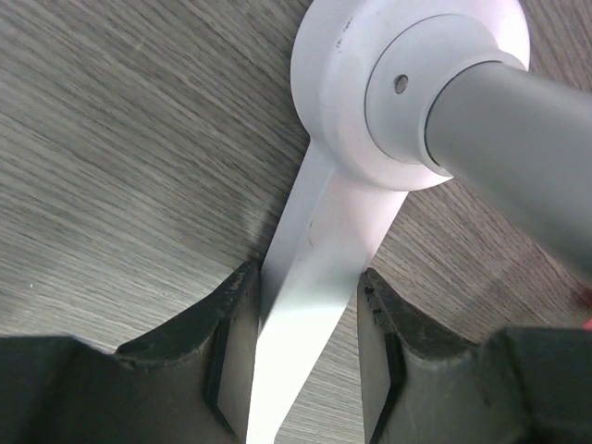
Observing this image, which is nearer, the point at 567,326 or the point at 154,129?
the point at 154,129

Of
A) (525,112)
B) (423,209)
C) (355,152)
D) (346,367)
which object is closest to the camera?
(525,112)

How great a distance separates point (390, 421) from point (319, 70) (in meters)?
0.079

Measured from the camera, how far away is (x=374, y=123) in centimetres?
10.1

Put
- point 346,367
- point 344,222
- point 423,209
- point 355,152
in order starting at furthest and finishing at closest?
point 346,367, point 423,209, point 344,222, point 355,152

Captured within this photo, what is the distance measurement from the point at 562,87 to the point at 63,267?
0.145m

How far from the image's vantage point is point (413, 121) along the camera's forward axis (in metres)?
0.092

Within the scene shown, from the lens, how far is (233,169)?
0.127 meters

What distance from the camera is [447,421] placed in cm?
5.0

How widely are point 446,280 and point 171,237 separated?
4.78 inches

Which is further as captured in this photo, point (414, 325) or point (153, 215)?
point (153, 215)

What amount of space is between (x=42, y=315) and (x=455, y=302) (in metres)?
0.174

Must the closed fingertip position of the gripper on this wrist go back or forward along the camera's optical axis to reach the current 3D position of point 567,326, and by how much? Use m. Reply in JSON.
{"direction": "forward", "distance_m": 0.090}

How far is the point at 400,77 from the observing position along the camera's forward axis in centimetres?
9.4

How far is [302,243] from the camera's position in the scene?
0.127 meters

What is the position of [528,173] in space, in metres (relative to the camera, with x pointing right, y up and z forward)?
(0.041, 0.009, 0.069)

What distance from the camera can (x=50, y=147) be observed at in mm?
111

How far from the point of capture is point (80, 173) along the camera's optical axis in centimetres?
11.6

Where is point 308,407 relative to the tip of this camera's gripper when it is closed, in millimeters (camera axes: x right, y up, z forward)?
(3, -80, 62)

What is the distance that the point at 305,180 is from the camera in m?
0.126

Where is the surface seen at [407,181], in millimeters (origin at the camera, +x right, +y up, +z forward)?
(32, 12, 114)

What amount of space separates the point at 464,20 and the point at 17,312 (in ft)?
0.529

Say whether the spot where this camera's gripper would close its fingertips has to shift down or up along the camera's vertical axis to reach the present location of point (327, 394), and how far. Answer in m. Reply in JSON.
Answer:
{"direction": "down", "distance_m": 0.072}

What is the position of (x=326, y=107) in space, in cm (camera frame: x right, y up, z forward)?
(0.8, 2.9, 10.0)

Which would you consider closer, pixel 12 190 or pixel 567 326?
pixel 12 190

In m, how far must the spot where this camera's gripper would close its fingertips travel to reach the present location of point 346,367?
0.078
